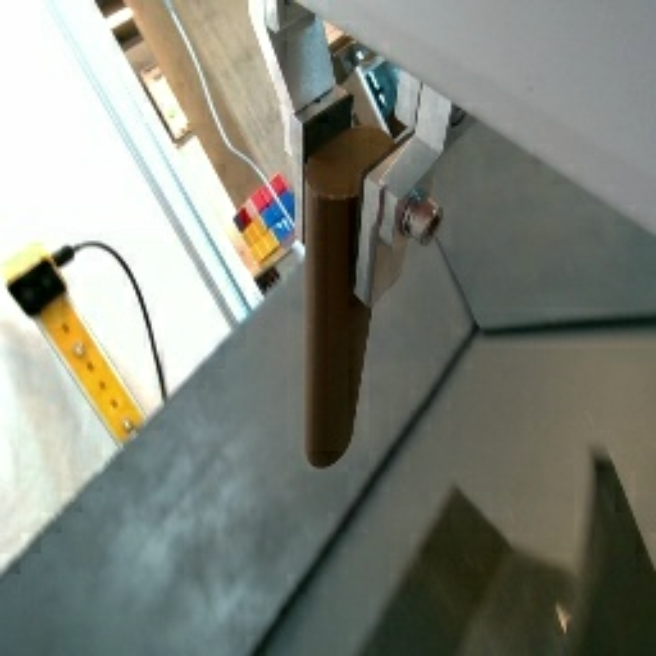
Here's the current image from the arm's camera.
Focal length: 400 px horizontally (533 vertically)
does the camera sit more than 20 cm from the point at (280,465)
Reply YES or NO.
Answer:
YES
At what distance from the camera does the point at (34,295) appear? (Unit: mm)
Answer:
around 403 mm
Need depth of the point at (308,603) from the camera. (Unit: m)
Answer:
around 0.321 m
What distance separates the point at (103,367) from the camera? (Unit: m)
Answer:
around 0.448 m
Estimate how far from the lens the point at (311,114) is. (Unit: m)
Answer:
around 0.121 m
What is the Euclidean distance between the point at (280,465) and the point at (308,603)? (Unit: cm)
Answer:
around 9.5 cm
